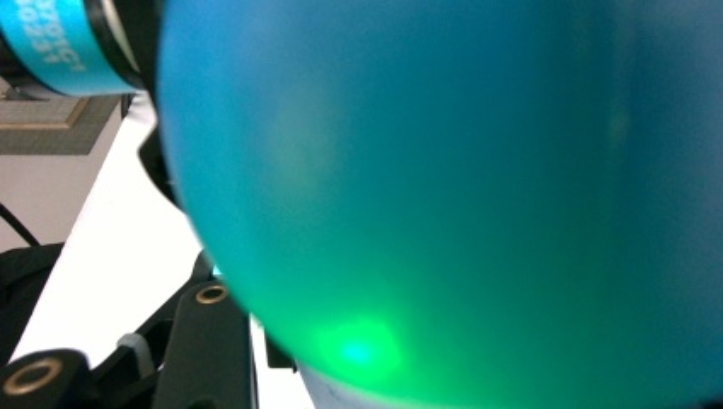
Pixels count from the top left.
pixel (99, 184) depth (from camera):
0.31 m
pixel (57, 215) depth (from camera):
1.14 m
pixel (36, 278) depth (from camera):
0.35 m
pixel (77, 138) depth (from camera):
1.35 m
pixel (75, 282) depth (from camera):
0.26 m
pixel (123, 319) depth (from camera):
0.24 m
